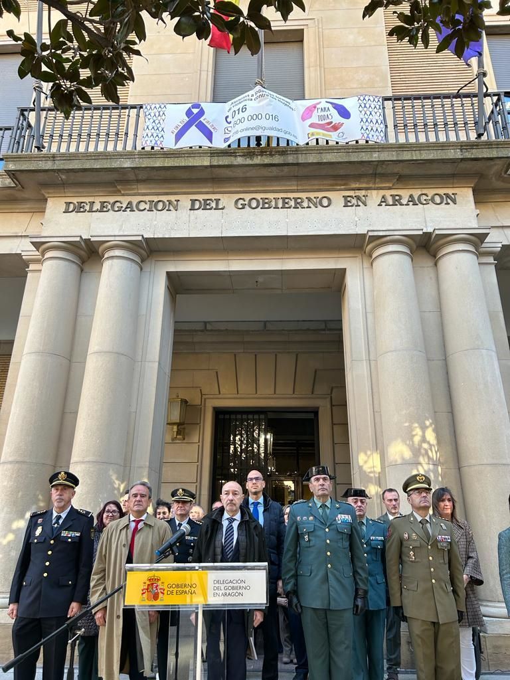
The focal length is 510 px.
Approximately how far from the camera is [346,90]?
10.4 meters

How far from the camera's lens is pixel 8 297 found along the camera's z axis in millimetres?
11414

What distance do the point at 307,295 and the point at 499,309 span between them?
3.79 metres

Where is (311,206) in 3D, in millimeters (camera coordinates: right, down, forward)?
(940, -2243, 8523)

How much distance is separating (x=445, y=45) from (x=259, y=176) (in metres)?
4.48

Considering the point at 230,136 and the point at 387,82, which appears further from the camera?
the point at 387,82

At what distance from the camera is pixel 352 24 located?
11117mm

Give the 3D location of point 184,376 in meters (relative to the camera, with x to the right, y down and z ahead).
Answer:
(-1.71, 0.88, 12.41)

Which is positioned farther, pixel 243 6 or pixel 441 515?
pixel 243 6

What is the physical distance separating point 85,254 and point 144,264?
3.26ft

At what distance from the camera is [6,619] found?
640 cm

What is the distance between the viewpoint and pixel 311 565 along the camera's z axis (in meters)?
4.41

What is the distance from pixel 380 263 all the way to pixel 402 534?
4708mm

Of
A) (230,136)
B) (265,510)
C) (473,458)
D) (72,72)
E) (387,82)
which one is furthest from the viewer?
(387,82)

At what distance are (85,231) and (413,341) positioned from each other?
562 centimetres

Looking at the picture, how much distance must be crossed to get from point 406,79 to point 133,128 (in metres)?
5.80

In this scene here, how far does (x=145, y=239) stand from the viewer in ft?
27.8

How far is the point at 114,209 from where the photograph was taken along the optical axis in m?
8.68

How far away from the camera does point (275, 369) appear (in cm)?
1239

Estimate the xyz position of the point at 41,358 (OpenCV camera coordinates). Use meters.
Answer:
(-3.28, 0.29, 7.82)

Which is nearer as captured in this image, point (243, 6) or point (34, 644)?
point (34, 644)

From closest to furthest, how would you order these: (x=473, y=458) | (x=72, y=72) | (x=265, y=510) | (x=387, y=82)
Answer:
1. (x=72, y=72)
2. (x=265, y=510)
3. (x=473, y=458)
4. (x=387, y=82)

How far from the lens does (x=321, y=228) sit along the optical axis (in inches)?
328
